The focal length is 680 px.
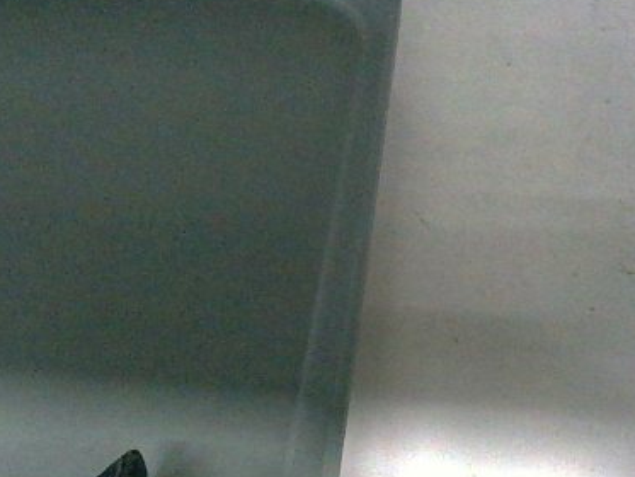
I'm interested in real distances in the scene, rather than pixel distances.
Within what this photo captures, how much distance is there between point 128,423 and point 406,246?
61mm

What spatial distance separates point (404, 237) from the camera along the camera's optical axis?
0.443 ft

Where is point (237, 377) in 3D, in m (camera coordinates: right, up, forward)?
(-0.013, -0.023, 0.114)

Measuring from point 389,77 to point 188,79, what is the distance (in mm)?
47

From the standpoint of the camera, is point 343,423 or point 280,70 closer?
point 343,423

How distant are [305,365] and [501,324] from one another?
36mm

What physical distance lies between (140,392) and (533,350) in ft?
0.22

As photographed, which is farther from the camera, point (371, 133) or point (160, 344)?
point (371, 133)

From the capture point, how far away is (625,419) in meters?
0.11

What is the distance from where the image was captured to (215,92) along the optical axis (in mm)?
159

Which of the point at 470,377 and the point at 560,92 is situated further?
the point at 560,92

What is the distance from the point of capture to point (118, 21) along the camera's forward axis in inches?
7.09

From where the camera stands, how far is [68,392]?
116 millimetres

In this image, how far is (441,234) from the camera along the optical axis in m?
0.14

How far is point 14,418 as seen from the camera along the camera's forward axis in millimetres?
114

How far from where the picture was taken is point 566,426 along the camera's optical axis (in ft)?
0.35

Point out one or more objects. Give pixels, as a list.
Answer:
- silver tray (60, 150)

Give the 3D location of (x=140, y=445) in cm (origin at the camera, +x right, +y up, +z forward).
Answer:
(-2.8, -3.3, 10.7)
